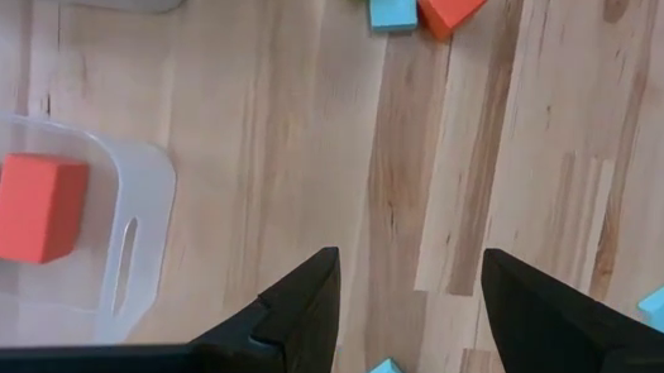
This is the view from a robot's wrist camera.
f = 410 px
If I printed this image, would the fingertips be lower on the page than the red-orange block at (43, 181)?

yes

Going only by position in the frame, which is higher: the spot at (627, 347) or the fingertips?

the fingertips

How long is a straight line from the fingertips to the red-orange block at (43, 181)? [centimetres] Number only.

24.4

